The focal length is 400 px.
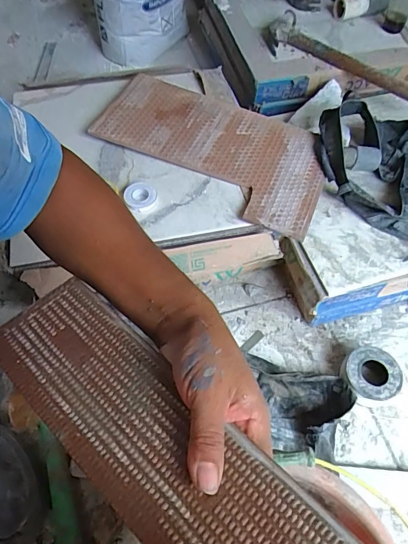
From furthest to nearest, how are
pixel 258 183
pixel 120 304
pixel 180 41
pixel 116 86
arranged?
pixel 180 41
pixel 116 86
pixel 258 183
pixel 120 304

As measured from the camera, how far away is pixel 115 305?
34.0 cm

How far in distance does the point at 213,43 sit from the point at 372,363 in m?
0.895

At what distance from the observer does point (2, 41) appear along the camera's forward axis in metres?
1.199

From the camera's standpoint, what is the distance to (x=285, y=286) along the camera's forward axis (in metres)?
0.722

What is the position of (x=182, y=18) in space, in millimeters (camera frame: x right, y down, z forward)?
(-63, -730, 1144)

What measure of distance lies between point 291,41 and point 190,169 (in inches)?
16.91

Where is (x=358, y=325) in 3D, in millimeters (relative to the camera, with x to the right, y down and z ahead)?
(267, 93, 688)

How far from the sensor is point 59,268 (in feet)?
1.837

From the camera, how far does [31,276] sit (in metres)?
0.561

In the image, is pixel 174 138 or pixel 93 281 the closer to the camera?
pixel 93 281

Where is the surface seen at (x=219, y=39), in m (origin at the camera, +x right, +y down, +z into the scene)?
(0.039, -0.590, 1.008)

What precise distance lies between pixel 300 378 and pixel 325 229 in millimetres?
243

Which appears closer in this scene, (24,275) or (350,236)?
(24,275)

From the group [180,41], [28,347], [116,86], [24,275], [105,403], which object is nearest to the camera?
[105,403]

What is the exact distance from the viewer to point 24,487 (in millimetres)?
513

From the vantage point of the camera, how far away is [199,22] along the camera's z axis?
112.5 centimetres

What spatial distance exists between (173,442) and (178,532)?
5.0cm

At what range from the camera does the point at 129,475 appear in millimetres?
249

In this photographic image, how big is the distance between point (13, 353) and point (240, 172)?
466 millimetres

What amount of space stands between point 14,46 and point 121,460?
4.271 feet

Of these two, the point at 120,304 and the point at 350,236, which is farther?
the point at 350,236

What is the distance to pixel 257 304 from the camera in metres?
0.709
